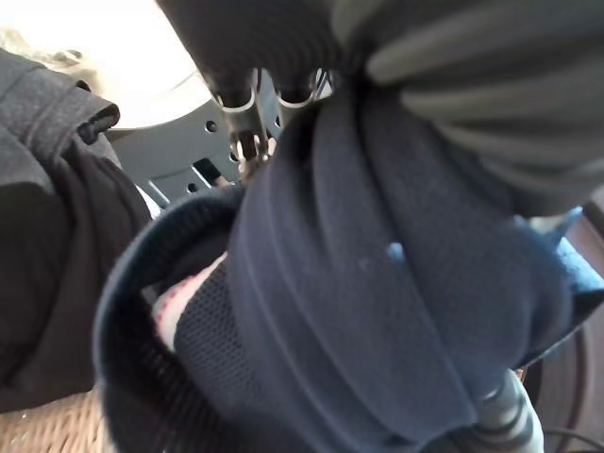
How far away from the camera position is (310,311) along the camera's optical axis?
63 millimetres

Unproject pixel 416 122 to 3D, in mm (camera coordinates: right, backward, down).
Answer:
(23, -62, -25)

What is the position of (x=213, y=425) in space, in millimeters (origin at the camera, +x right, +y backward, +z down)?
(-24, -77, 47)

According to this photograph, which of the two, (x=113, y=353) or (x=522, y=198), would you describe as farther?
(x=113, y=353)

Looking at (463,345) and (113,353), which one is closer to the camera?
(463,345)

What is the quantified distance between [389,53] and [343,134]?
0.02 m

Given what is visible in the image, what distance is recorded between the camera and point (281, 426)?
0.07 metres

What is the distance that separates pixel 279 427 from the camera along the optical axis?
7.1 centimetres

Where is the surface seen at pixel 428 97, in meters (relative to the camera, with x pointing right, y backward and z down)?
(0.024, -0.058, -0.029)

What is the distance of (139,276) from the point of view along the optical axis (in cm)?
8.5

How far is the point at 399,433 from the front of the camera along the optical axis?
66 mm

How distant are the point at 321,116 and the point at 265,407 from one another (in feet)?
0.23

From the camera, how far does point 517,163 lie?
0.06m

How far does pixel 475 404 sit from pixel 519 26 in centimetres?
8.3

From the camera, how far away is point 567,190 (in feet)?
0.18

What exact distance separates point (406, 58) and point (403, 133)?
1.3 cm

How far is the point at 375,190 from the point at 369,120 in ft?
0.06

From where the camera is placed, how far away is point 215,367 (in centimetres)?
7.6

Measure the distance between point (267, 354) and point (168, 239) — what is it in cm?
4.3

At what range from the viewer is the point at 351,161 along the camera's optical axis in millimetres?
61
